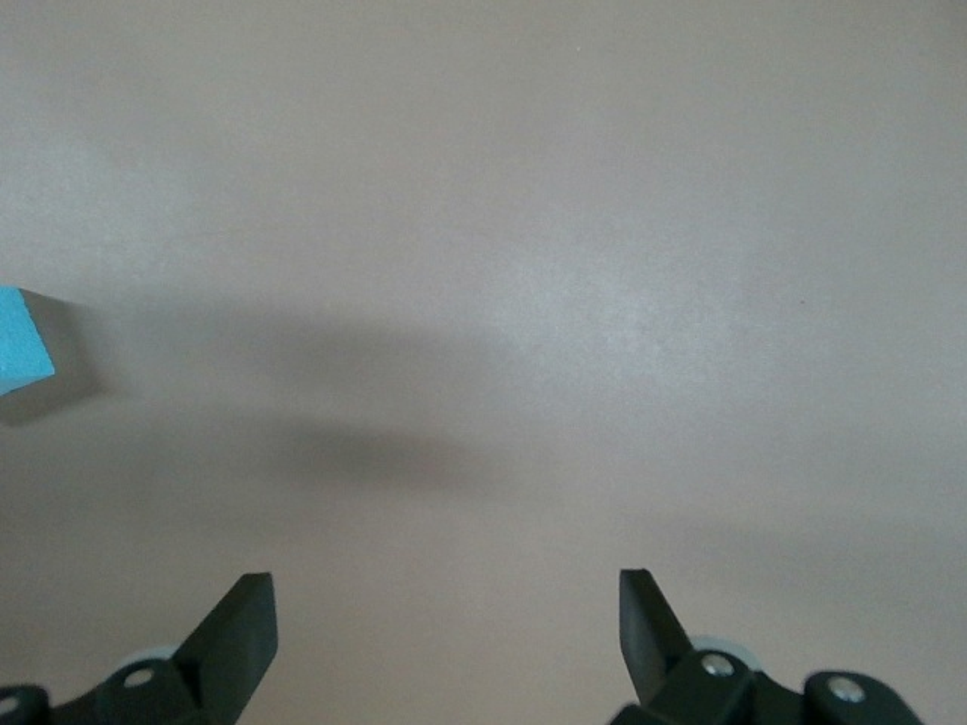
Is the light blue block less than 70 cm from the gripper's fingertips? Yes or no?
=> Yes.
